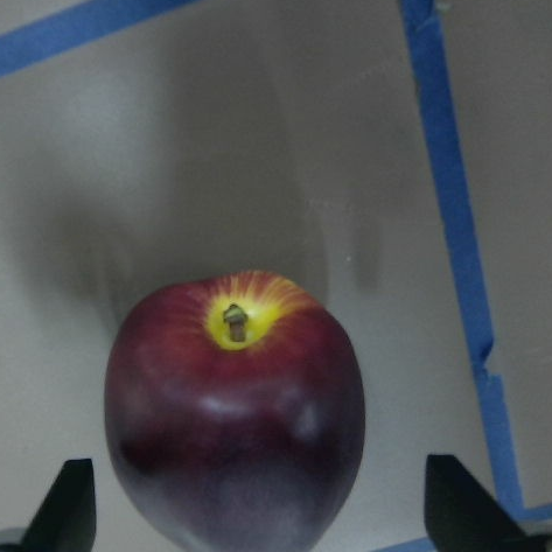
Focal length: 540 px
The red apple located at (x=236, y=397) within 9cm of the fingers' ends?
Yes.
